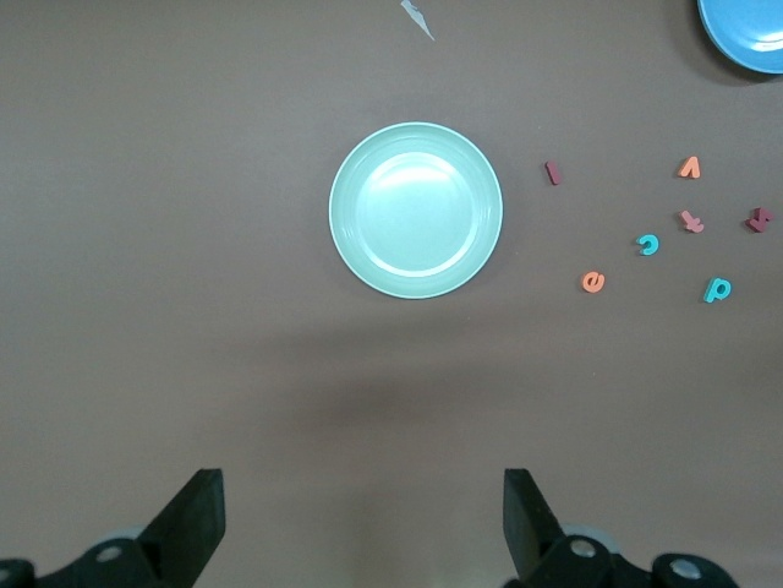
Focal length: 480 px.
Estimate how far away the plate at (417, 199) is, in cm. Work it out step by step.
Actual size ≈ 19.7 cm
Opposite edges: (415, 123), (415, 298)
Apparent size = 298 - 123 = 175 px
Distance from the camera = focal length * actual size / apparent size = 480 * 19.7 / 175 = 54.0 cm
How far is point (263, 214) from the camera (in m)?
0.56
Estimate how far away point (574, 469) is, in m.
0.62
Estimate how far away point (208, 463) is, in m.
0.61
